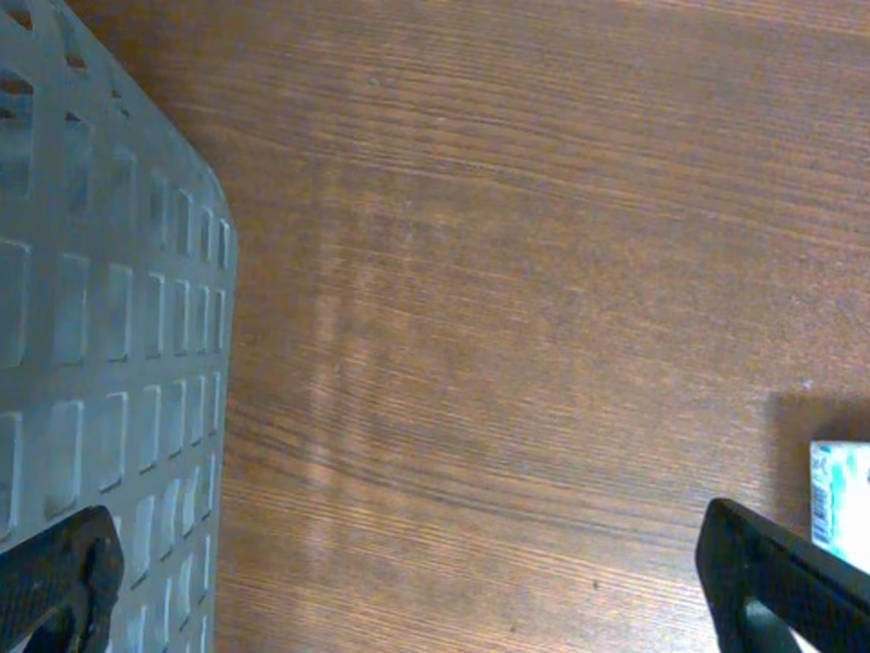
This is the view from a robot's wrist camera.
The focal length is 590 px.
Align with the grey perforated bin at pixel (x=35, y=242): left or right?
left
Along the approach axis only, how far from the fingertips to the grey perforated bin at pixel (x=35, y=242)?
~56 mm
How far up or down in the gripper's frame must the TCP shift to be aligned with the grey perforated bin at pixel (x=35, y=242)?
up by 32 mm
